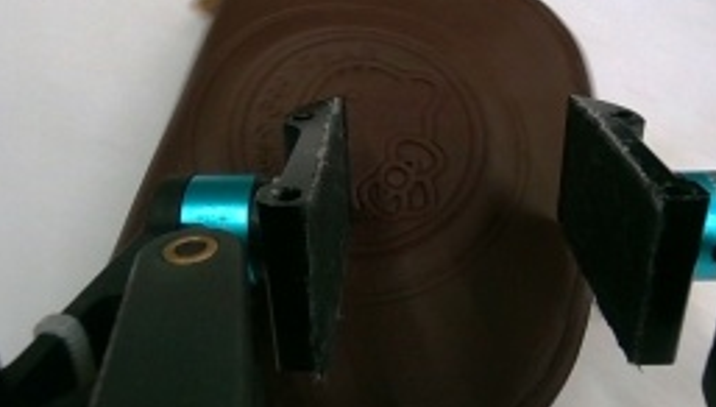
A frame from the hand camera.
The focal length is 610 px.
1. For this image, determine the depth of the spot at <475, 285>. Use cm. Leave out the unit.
10.8
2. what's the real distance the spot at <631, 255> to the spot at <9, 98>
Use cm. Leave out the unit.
14.3
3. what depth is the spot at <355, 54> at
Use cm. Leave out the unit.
13.5
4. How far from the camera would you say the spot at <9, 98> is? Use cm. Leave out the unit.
15.0
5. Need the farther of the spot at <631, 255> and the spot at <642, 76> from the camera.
spot at <642, 76>
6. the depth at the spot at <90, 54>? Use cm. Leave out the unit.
15.6
